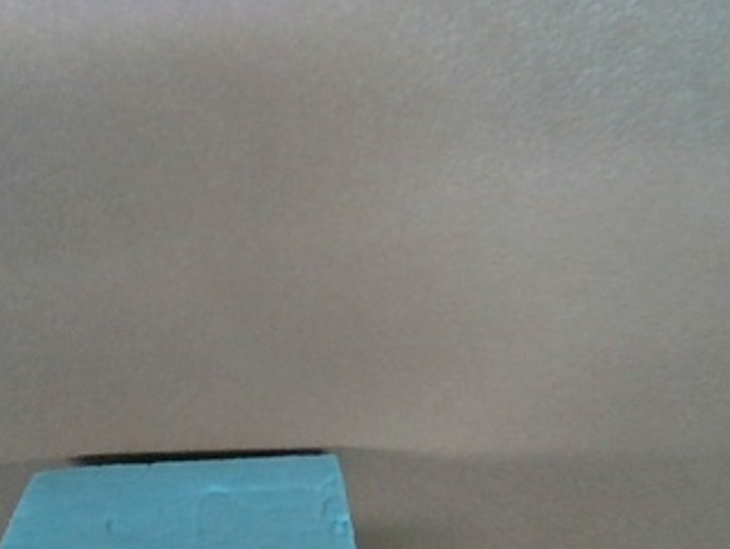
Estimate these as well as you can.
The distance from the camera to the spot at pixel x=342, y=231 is six inches.
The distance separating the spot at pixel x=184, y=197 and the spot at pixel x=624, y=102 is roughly three inches.
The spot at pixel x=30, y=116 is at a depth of six inches.
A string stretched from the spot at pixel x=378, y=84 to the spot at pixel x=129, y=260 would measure two inches.
